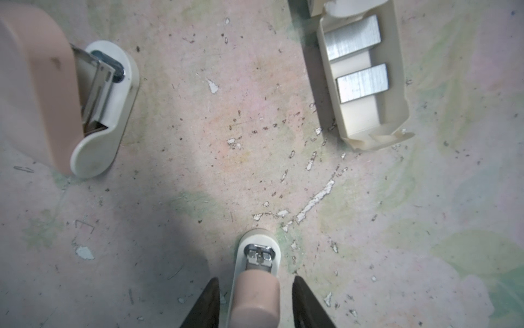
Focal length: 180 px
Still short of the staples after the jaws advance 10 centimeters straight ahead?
no

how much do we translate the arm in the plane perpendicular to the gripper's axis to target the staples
Needs 5.0 centimeters right and 10.5 centimeters up to point at the staples.

